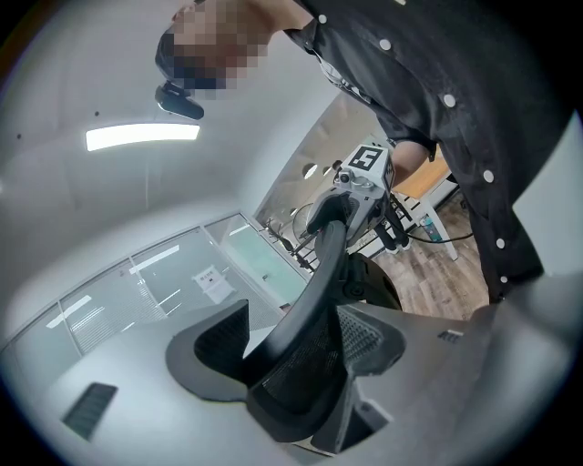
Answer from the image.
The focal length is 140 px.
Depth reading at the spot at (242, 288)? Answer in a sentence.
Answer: The camera depth at the spot at (242, 288) is 1.80 metres.
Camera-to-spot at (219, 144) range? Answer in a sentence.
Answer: The estimated depth of the spot at (219, 144) from the camera is 2.23 metres.
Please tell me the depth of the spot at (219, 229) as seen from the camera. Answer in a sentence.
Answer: The spot at (219, 229) lies at roughly 2.26 metres from the camera.
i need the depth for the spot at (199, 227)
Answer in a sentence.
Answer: In this image, the depth of the spot at (199, 227) is roughly 1.96 metres.
